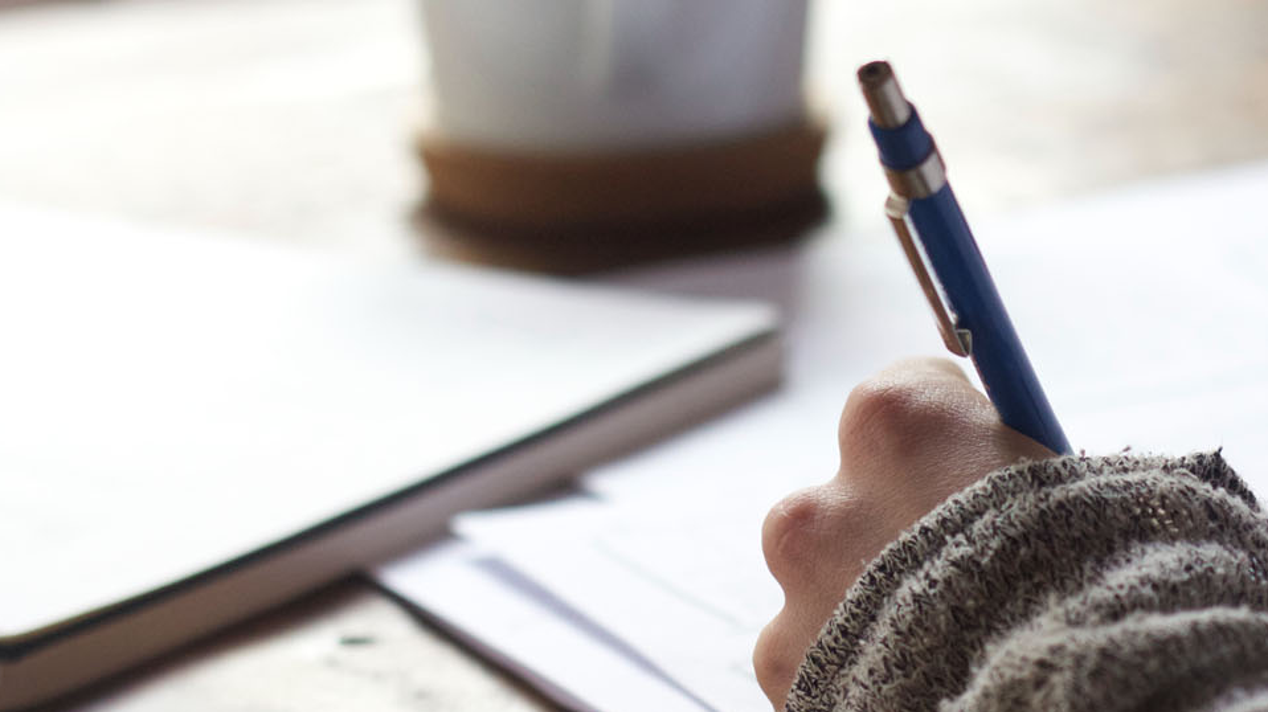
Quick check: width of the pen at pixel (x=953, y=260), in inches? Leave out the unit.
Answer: 0.4
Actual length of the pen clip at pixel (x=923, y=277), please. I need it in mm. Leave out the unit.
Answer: 31
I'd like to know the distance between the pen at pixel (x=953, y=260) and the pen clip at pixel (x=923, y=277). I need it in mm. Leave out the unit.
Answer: 8
